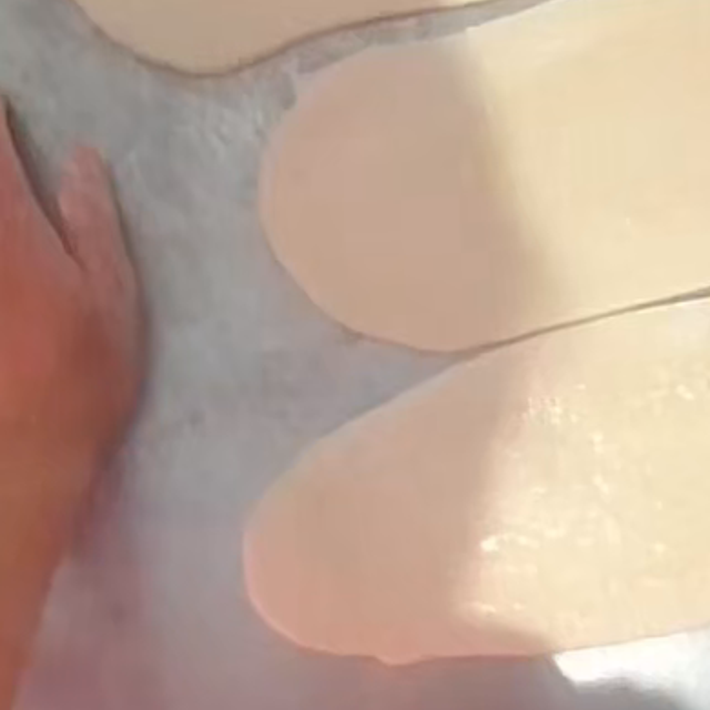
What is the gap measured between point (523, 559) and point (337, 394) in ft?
0.30

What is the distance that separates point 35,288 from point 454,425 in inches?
6.20

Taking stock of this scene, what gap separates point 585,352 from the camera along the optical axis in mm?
427

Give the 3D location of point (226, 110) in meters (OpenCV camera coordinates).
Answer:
(-0.050, -0.096, 0.441)

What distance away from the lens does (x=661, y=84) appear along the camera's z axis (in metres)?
0.43

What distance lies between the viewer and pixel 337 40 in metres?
0.44

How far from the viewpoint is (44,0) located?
445 mm

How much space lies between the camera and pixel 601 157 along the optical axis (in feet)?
1.41

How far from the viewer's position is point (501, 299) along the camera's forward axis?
42.7cm

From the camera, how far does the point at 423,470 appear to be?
0.42m

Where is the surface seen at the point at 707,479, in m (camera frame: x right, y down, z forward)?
(0.134, 0.048, 0.425)

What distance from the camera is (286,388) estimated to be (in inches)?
17.15

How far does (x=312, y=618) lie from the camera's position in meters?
0.42

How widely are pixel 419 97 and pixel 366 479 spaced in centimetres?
14.9

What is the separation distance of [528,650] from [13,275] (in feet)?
0.75

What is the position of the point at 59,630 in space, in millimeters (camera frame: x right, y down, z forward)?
(-105, 98, 424)

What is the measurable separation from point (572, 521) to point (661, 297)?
9.2cm

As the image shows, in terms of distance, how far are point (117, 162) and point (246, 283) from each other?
6.8 centimetres
